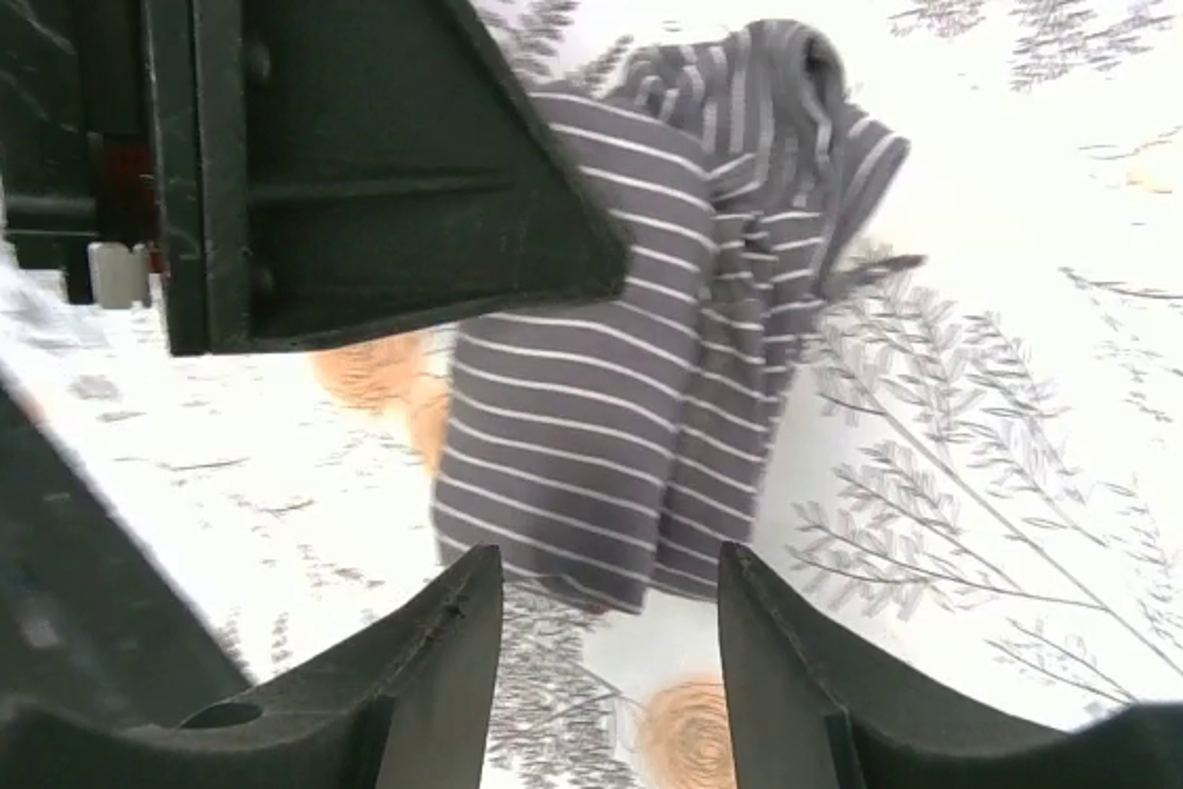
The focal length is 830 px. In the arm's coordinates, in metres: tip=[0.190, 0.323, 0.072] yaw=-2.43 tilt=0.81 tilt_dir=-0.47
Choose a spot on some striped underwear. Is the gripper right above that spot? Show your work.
Striped underwear: at (609, 438)
Spot straight below the gripper: (663, 532)
Error right in the image ≈ -0.010 m
Error up in the image ≈ 0.021 m
Image right, in the arm's axes = (cos(yaw), sin(yaw)) = (cos(-2.43), sin(-2.43)) = (-0.757, -0.653)
Image up, in the arm's axes = (-sin(yaw), cos(yaw)) = (0.653, -0.757)
Move = error right * image right + error up * image up = -0.010 * (-0.757, -0.653) + 0.021 * (0.653, -0.757) = (0.021, -0.009) m
New position = tip + move = (0.190, 0.323) + (0.021, -0.009) = (0.211, 0.314) m
Distance to move = sqrt(0.021^2 + (-0.009)^2) = 0.023 m
Lined up (within 0.02 m)? 0.023 >= 0.02, so no
